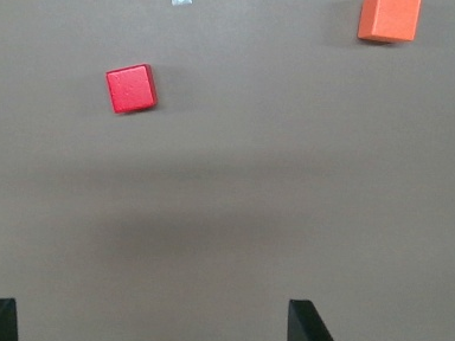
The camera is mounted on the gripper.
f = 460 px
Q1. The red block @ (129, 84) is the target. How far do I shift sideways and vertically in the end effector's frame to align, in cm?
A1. left: 5.1, then up: 8.9

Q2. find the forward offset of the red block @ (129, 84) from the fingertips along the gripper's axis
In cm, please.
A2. 37.4

